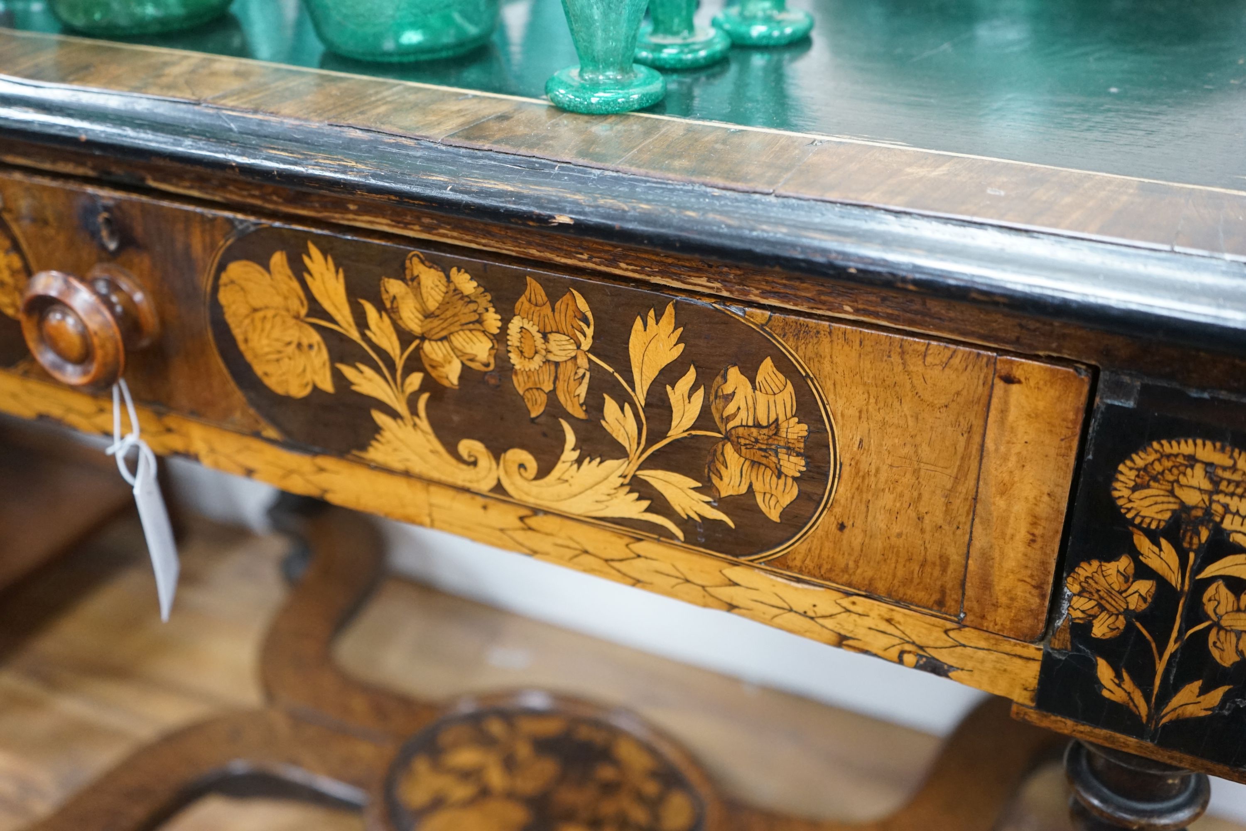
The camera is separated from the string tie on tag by 455 mm.
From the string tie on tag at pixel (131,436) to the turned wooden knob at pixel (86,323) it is 49 mm.
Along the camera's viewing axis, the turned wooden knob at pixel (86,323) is 416 mm out.
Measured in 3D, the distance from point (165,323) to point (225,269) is 30 mm.
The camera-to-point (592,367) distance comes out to 381 mm.
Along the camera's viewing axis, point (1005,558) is 361 mm out.
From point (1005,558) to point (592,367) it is 104 mm.
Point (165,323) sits 432 mm from the camera.
